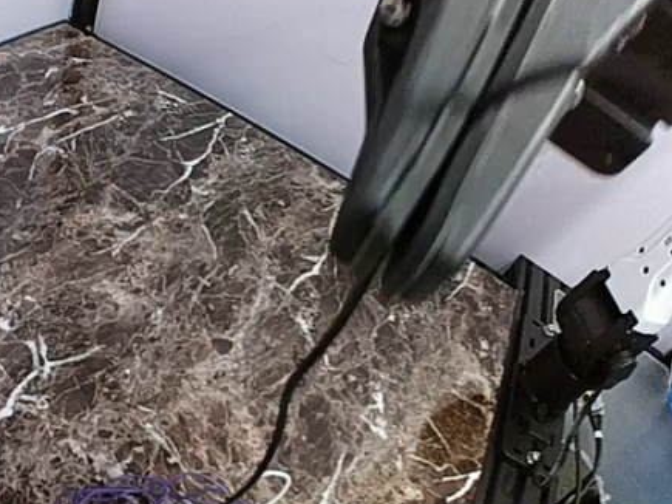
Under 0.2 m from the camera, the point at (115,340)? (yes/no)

No

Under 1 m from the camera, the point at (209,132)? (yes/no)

Yes

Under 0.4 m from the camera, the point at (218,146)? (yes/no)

No

